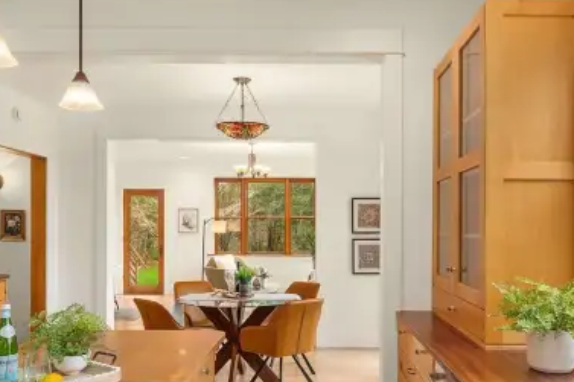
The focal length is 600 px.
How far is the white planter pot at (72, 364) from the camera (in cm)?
192.6
